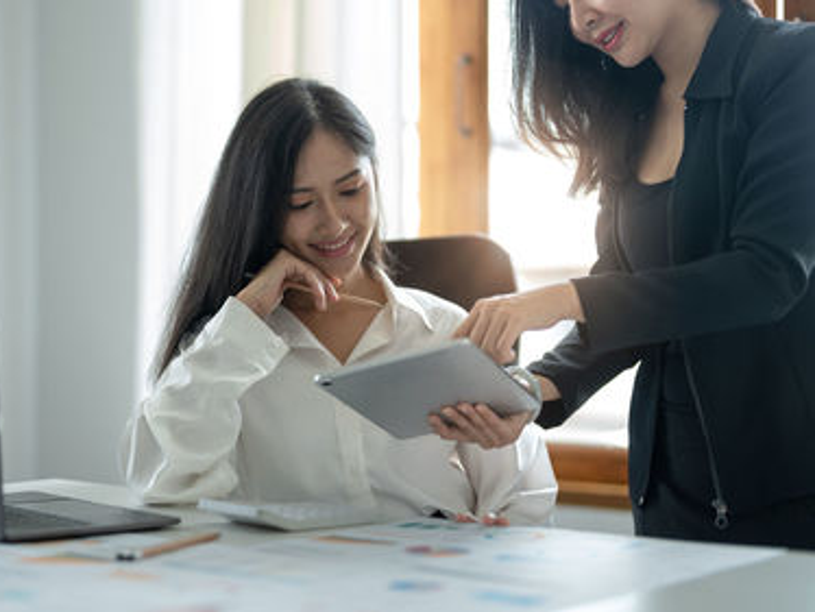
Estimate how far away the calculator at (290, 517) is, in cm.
118.9
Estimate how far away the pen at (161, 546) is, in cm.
103.6
